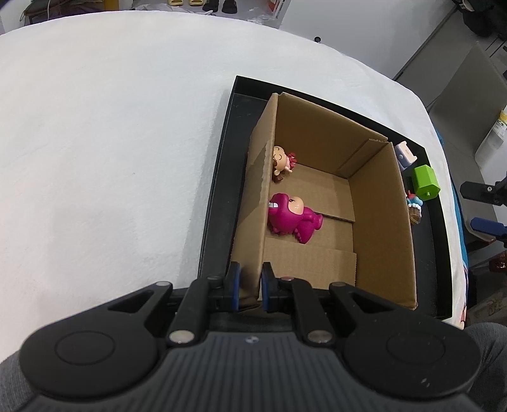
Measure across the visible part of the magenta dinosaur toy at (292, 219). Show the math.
True size ≈ 3.9 cm
Edges: (287, 233), (301, 199)
Size in the image = √((301 − 287)² + (233 − 199)²) = 37 px
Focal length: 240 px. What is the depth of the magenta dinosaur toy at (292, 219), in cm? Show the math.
Distance = focal length × true size / size in the image = 240 × 3.9 / 37 = 25.3 cm
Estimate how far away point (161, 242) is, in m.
0.24
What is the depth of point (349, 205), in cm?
29.3
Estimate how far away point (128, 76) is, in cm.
31.0
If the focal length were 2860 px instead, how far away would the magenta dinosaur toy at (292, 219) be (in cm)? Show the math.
Distance = focal length × true size / size in the image = 2860 × 3.9 / 37 = 301.5 cm
